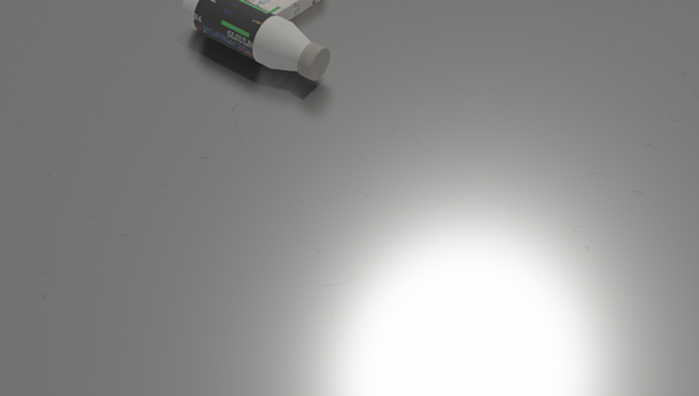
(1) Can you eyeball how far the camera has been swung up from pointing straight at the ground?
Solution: Around 39°
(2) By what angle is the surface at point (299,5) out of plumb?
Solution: Around 1°
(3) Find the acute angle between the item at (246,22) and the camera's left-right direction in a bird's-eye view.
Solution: Around 35°
